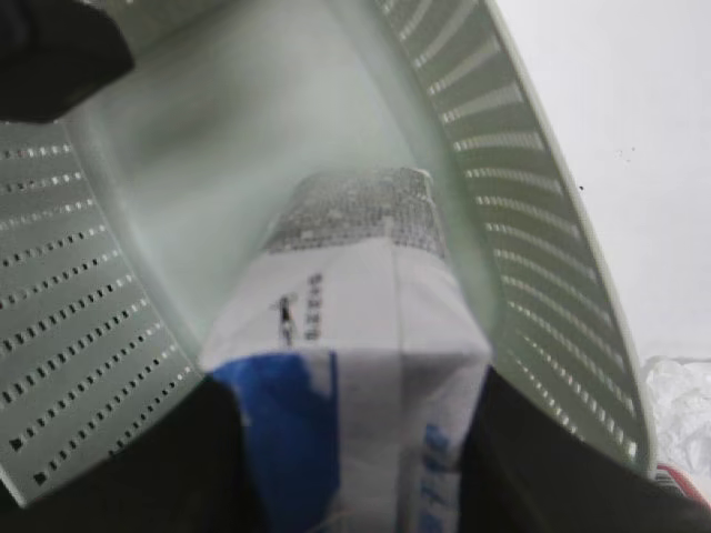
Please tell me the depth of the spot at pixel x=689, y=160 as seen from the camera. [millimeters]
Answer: Around 250 mm
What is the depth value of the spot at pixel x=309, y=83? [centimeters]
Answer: Around 23.4 cm
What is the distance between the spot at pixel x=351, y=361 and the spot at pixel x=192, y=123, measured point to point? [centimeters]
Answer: Around 19.4 cm
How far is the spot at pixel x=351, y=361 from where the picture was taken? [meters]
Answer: Around 0.074 m
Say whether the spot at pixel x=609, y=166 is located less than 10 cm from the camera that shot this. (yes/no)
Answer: No
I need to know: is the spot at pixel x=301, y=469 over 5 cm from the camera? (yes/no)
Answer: Yes
